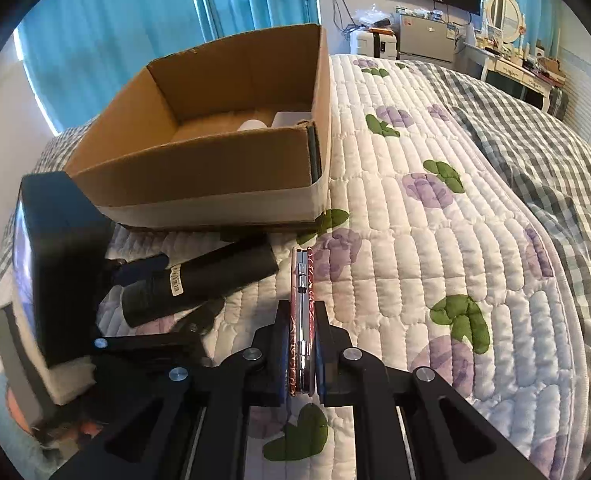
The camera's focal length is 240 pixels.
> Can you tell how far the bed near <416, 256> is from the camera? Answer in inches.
I'd estimate 5.5 in.
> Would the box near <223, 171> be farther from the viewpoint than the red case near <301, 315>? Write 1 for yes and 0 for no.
1
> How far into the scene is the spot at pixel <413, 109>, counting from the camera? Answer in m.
It's 0.240 m away.
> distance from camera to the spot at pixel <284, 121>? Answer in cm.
The camera is 21.1 cm from the spot at pixel <284, 121>.
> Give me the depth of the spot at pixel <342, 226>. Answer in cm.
I'd estimate 17.4 cm.
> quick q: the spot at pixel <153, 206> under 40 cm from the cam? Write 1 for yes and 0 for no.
1
